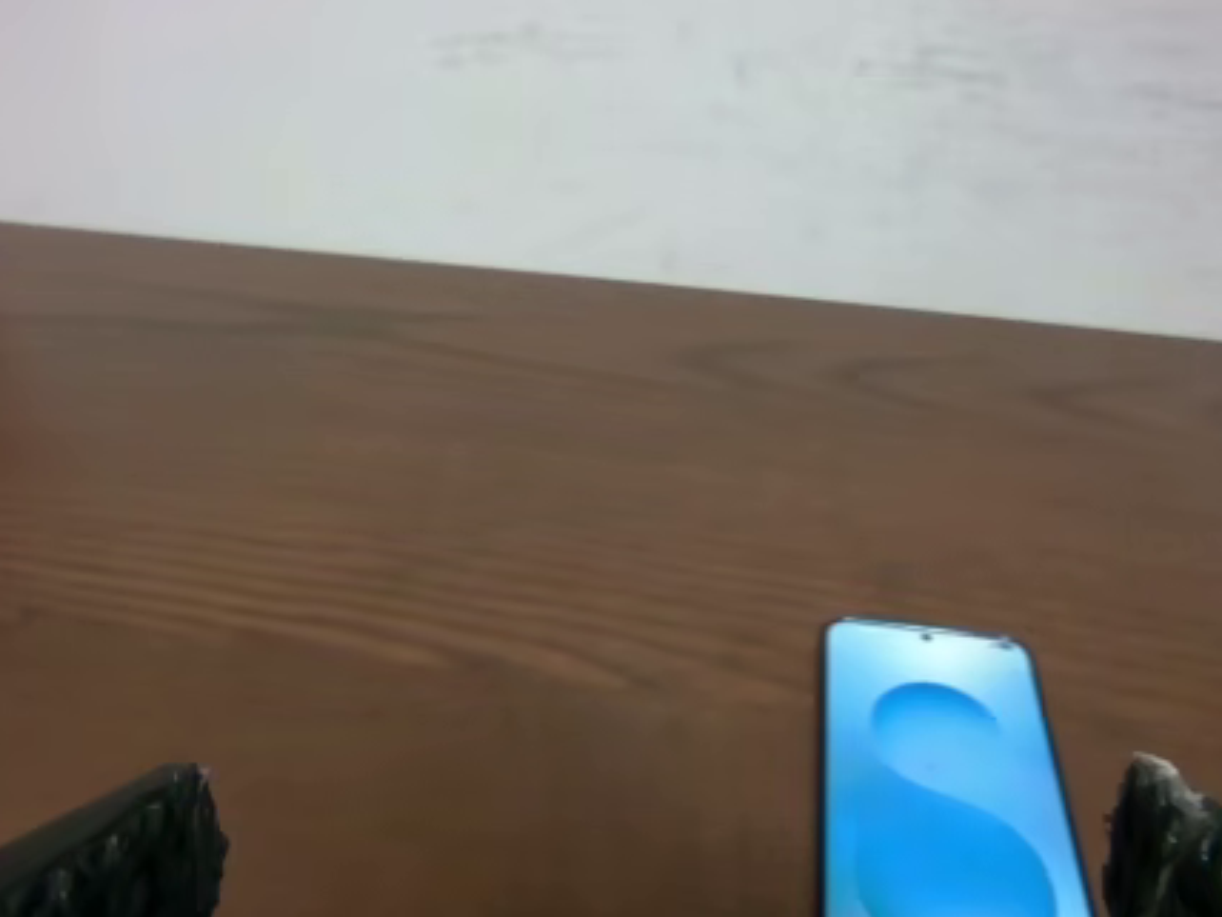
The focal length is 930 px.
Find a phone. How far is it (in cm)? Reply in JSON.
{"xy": [957, 915], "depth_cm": 24.4}
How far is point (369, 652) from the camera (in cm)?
32.1
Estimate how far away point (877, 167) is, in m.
0.545
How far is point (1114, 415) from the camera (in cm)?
49.4
